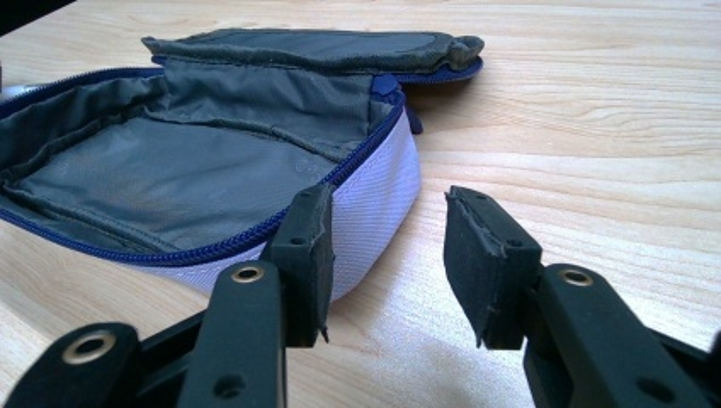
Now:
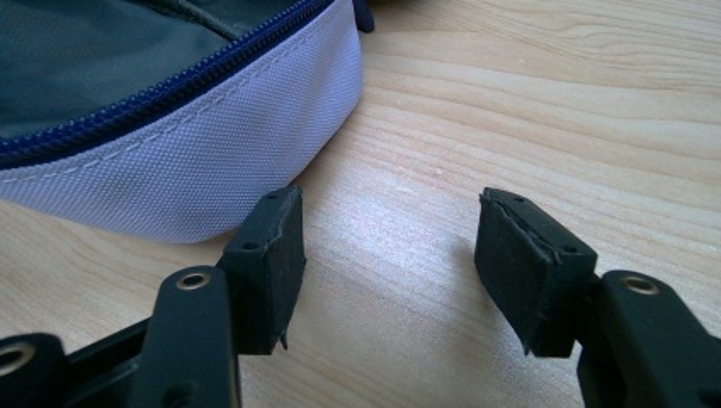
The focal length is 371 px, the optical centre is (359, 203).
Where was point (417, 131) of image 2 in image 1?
hidden
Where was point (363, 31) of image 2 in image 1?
[414, 134]
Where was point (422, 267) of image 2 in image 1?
hidden
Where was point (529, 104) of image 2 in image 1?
[562, 179]
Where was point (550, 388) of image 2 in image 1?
out of view
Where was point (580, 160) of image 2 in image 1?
[615, 222]
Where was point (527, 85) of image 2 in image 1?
[558, 164]
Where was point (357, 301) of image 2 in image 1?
[439, 354]
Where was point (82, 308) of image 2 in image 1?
hidden
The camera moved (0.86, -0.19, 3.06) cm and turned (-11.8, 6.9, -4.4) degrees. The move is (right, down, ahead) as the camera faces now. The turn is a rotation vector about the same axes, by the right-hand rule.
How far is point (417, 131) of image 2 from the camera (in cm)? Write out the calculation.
In image 1: hidden, so can't triangulate
Estimated depth: about 13.1 cm
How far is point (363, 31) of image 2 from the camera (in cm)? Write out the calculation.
In image 1: (414, 134)
Lens distortion: small
With the camera's turn undone = (414, 134) rotated by (11.8, -6.9, 4.4) degrees = (379, 55)
Shift in y = 55 - 31 = 24 px
Pixels from centre = 55 - 203 = -148 px
Depth = (focal length * move down - pixels from centre * move ahead) / shift = (371 * (-0.19) - (-148) * 3.06) / 24 = (-70.49 - (-452.88)) / 24 = 382.39 / 24 = 15.9 cm
